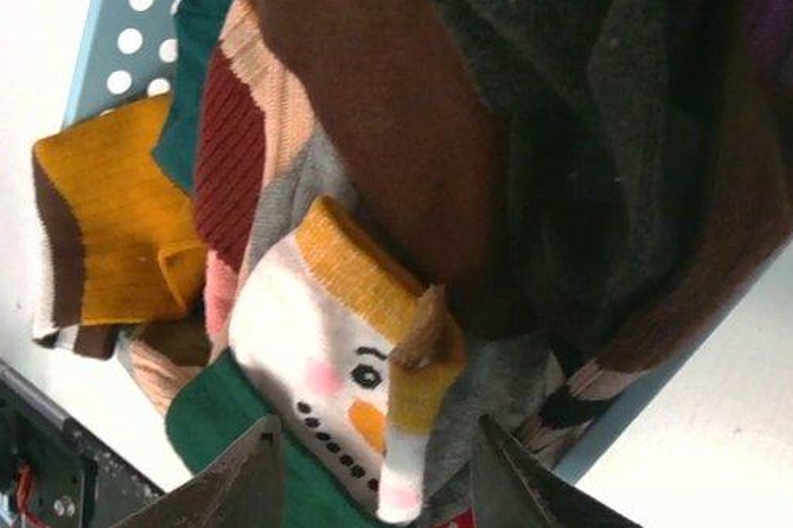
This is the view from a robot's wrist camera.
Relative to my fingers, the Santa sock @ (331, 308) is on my left.
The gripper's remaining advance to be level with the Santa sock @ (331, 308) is 3.0 cm.
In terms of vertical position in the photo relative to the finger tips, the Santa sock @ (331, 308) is further up.
